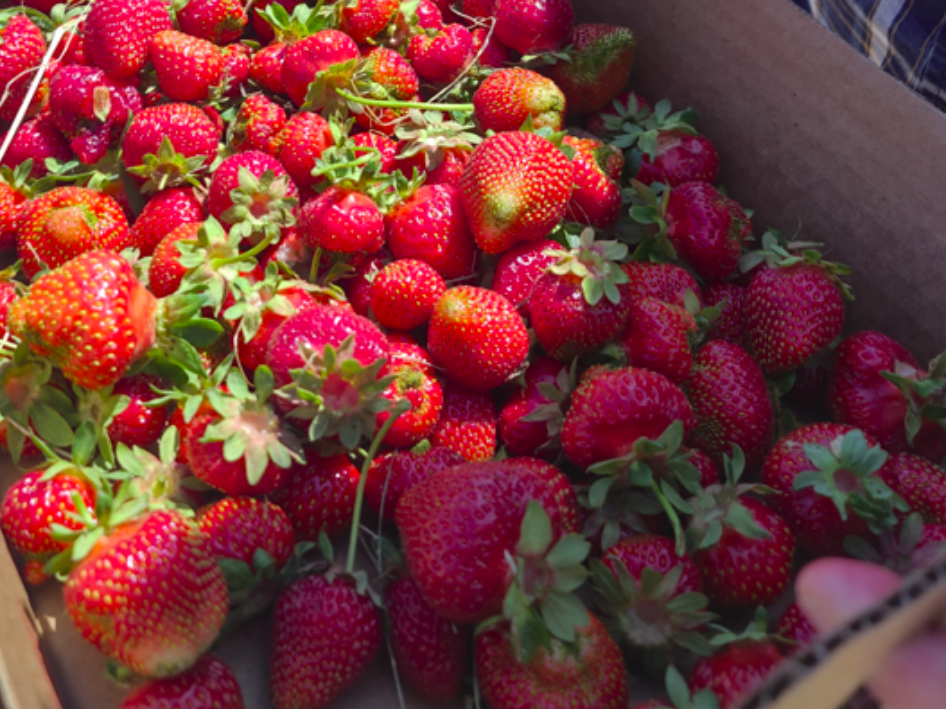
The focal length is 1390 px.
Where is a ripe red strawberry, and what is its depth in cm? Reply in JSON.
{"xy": [476, 530], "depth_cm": 37.0}
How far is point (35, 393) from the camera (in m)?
0.407
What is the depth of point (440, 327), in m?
0.421
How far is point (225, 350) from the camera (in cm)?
42.5
